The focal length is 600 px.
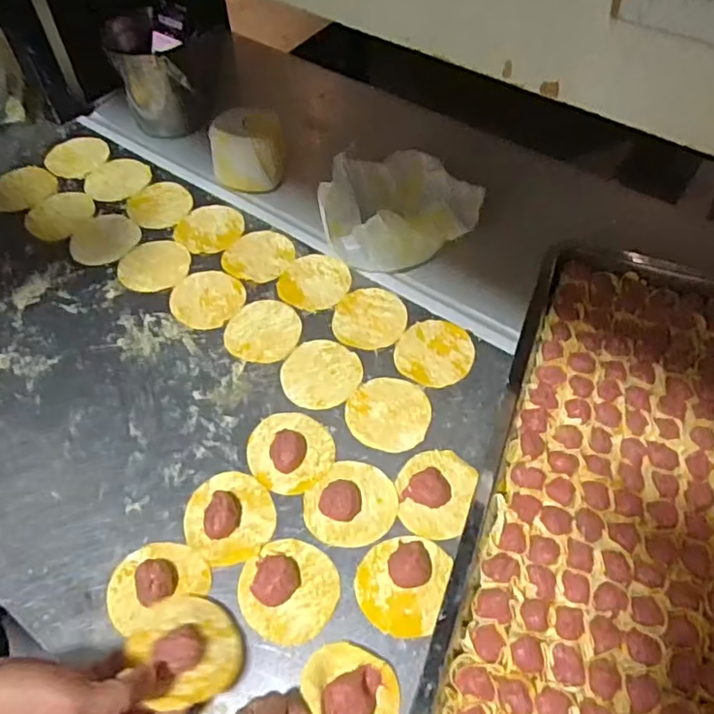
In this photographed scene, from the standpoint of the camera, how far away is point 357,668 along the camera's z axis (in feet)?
1.552

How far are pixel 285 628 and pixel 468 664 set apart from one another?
5.85 inches

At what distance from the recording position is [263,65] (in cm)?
99.9

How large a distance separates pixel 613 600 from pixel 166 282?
0.558 m

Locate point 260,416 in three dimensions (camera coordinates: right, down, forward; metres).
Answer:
(-0.097, 0.060, 0.611)

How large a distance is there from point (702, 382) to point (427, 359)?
0.884 feet

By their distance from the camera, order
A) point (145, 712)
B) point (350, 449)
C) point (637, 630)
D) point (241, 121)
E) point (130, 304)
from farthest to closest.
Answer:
1. point (241, 121)
2. point (130, 304)
3. point (350, 449)
4. point (637, 630)
5. point (145, 712)

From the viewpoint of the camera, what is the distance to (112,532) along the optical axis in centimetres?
54.3

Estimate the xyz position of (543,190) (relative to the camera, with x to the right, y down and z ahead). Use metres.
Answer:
(0.270, -0.242, 0.873)

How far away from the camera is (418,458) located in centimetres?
58.0

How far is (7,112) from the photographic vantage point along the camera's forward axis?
852 millimetres

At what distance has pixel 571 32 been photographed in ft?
1.429

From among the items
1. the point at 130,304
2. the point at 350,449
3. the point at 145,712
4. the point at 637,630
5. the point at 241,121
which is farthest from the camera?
the point at 241,121

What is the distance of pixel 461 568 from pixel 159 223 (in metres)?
0.555

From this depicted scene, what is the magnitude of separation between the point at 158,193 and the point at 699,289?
26.20 inches

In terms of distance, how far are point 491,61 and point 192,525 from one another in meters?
0.473

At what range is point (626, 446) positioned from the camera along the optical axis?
55.1cm

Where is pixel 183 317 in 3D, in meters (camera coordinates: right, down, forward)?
(-0.195, -0.044, 0.678)

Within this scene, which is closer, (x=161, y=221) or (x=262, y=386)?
(x=262, y=386)

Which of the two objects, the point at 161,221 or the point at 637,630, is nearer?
the point at 637,630

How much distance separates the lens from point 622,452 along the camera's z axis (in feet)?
1.798

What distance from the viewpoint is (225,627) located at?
1.581 feet

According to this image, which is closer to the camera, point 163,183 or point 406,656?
point 406,656
